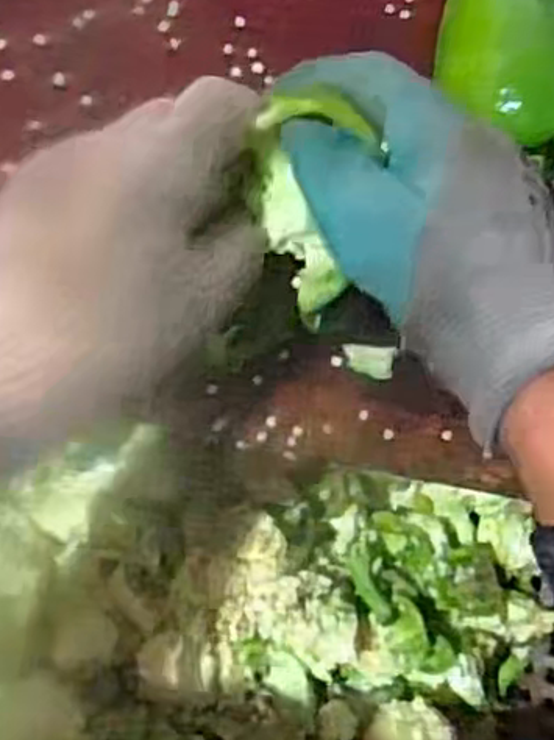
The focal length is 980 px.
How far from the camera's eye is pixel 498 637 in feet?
1.90

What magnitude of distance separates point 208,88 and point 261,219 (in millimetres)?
53

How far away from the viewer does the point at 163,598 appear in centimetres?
49.4

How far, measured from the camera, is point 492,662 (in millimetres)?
579

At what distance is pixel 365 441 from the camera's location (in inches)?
16.47

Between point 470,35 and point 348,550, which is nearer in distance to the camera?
point 470,35

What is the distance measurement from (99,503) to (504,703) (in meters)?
0.26

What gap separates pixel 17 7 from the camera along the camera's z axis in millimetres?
400

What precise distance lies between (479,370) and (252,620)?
0.780ft

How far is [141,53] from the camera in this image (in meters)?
0.41

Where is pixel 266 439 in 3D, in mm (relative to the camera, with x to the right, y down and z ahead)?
(-5, 29, 412)

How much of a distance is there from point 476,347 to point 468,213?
0.04m

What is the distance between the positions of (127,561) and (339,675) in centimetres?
12.4

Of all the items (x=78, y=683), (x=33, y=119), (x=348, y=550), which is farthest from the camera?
(x=348, y=550)

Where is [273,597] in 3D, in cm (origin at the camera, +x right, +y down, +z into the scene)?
(-0.2, 11.5, 49.8)

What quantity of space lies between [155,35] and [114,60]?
21 millimetres

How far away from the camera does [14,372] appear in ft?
0.96

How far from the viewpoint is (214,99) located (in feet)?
1.11

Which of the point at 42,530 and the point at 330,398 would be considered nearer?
the point at 330,398

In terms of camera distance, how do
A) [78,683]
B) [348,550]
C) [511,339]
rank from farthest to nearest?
[348,550] → [78,683] → [511,339]

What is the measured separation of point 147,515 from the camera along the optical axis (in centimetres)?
50.8

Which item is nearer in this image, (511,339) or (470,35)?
(511,339)

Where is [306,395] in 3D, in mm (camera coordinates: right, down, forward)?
(12, 11, 414)
